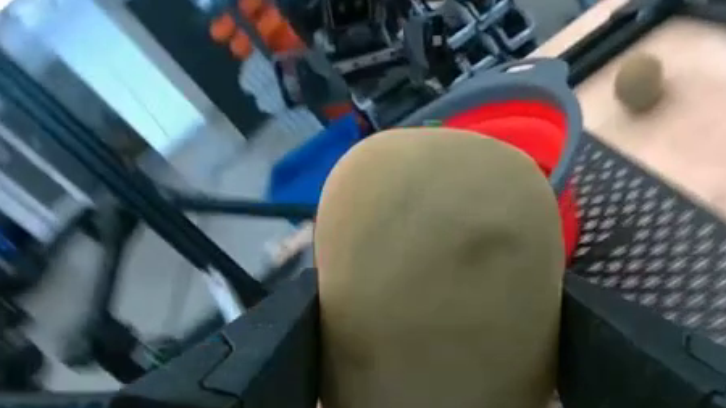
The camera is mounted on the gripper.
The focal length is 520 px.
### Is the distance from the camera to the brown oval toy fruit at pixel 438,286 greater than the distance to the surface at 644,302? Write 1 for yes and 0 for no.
0

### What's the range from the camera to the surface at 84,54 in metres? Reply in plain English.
The depth of the surface at 84,54 is 4.32 m.

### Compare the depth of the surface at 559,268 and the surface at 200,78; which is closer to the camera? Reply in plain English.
Depth-wise, of the surface at 559,268 and the surface at 200,78, the nearer is the surface at 559,268.

